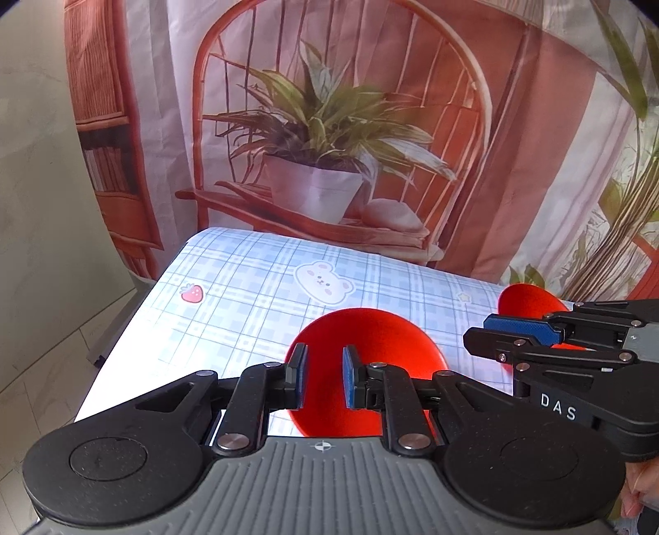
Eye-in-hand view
Work out how far pixel [351, 131] is from the camera's viewpoint. I need it in metres.
0.333 metres
Please compare pixel [230, 19] and pixel [399, 346] and say which is nearer to the camera.
pixel [399, 346]
Find the depth of pixel [111, 263]. I need it in metres.
0.769 metres
How far back from the lens is pixel [429, 180]? I need it in metres.
0.353 metres
What depth would a depth sensor at the camera report for pixel [461, 84]? I need it in metres.
0.261 metres
In this picture, how far from the camera is pixel [230, 20]? I need it in metres.
0.259 metres
